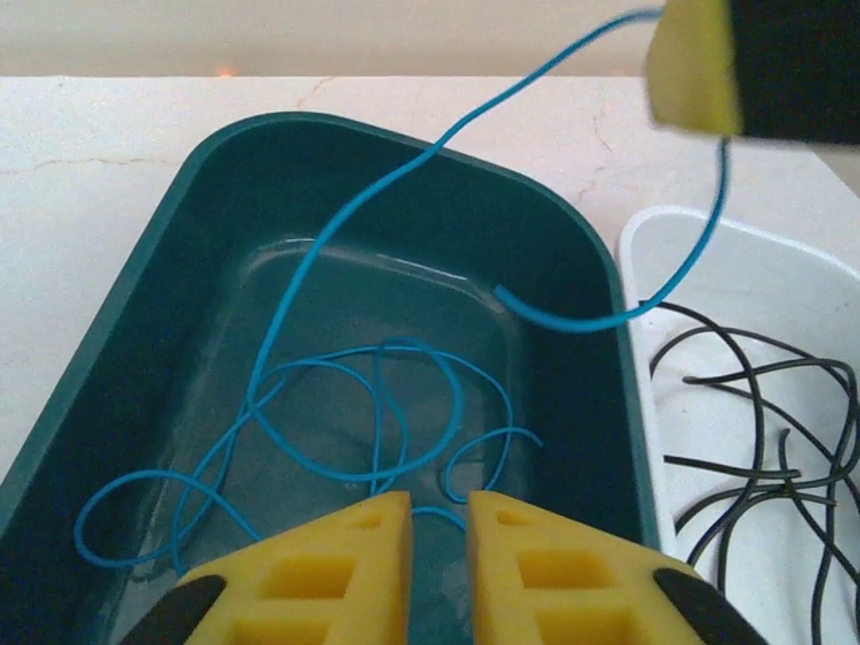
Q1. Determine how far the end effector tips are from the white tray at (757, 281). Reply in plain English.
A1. Distance from the fingertips to the white tray at (757, 281): 0.255 metres.

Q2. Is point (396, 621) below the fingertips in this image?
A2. Yes.

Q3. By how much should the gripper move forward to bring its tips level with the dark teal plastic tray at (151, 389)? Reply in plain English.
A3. The fingertips would come level with the dark teal plastic tray at (151, 389) after a forward move of 0.072 metres.

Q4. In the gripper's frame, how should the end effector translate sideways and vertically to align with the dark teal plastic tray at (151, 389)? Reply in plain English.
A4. The alignment correction needed for the dark teal plastic tray at (151, 389) in the end effector's frame is 0.092 metres to the left and 0.020 metres down.

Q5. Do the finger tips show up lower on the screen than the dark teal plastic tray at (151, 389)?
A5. Yes.

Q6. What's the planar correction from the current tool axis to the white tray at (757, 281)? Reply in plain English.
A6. To center the white tray at (757, 281) on the tool axis, the gripper moves 0.168 metres to the right and 0.028 metres down.

